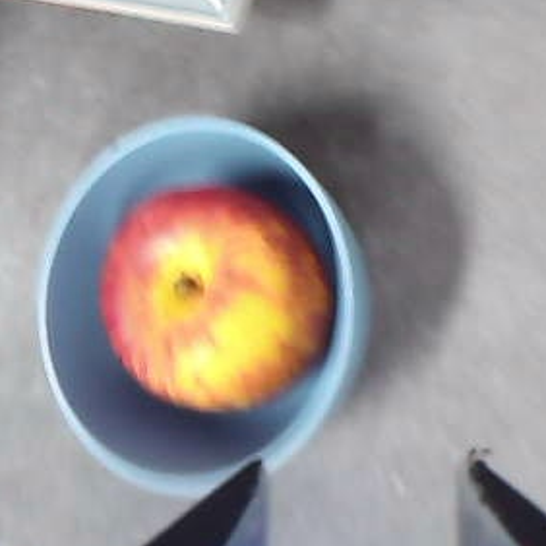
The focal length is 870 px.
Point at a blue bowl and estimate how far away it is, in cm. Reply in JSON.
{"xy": [167, 450], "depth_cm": 30.5}
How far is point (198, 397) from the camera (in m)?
0.28
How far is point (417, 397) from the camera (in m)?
0.31
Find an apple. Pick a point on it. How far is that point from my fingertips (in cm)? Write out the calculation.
Where the fingertips would meet: pixel (368, 481), depth ~ 13.4 cm
Apple: pixel (213, 285), depth ~ 27.5 cm
Forward = object depth - fingertip depth = 27.5 - 13.4 = 14.1 cm
Right of the fingertips ~ -4.9 cm
Down from the fingertips ~ -3.4 cm
Total distance = sqrt(forward**2 + right**2 + down**2) = sqrt(14.1**2 + (-4.9)**2 + (-3.4)**2) = 15.3 cm
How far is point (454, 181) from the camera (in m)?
0.31
